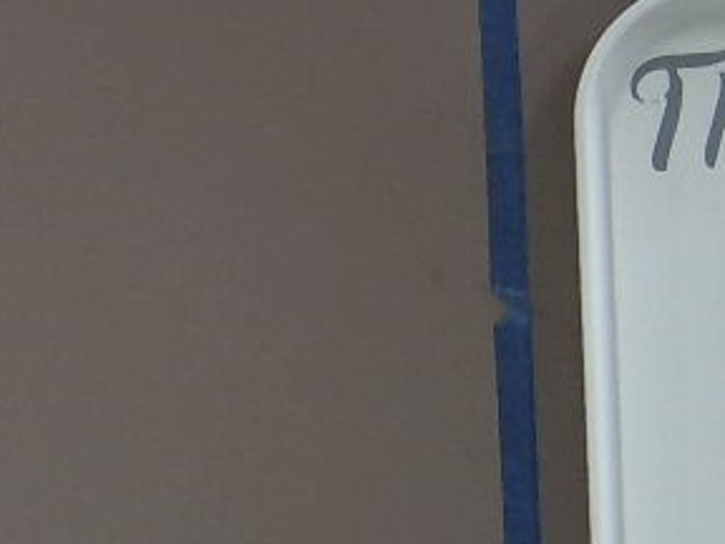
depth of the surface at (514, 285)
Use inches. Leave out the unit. 12.9
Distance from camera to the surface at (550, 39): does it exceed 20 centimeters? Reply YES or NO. YES.
